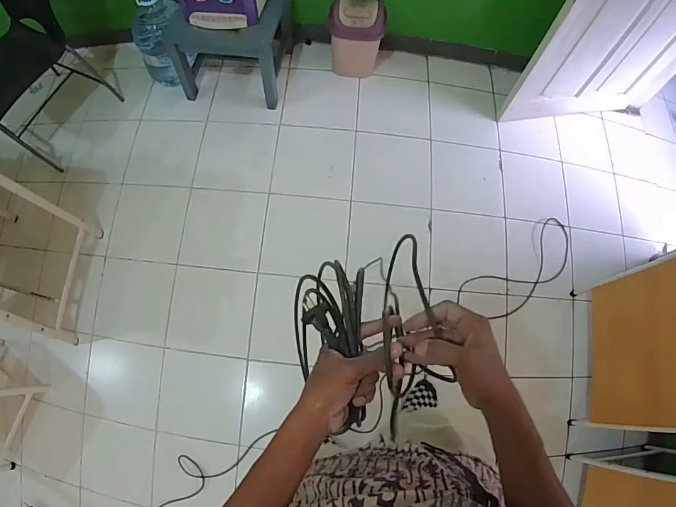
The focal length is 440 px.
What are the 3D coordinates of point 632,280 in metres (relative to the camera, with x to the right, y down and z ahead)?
(0.769, 0.067, 0.950)

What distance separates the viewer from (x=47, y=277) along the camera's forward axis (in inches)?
58.49

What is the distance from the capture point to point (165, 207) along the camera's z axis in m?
1.562

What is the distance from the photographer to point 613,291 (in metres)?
1.053

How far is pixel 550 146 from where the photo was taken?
5.555 ft

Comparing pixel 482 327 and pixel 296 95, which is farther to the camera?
pixel 296 95

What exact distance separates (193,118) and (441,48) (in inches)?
44.88

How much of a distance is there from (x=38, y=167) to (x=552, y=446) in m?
2.399

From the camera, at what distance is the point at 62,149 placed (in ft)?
5.283

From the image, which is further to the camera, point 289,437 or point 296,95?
point 296,95

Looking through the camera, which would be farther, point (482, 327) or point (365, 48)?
point (365, 48)

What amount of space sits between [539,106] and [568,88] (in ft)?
0.504

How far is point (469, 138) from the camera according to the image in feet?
5.484

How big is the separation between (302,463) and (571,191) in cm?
165.8

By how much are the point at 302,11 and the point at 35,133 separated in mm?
1350

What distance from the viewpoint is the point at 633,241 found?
160.1 centimetres

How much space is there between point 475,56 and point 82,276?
6.240 ft

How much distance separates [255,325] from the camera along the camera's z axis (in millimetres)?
1462

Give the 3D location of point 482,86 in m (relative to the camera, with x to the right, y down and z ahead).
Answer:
(0.644, -0.738, 1.762)

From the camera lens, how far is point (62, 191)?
1559 mm

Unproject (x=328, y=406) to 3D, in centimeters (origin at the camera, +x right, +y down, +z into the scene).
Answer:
(-1.0, 16.6, 45.5)
